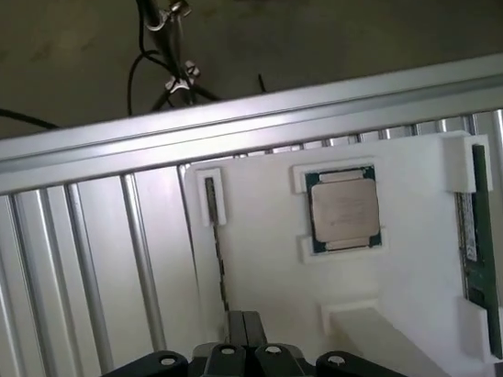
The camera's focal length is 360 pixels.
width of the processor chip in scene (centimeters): 4.3
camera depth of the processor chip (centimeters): 22.9
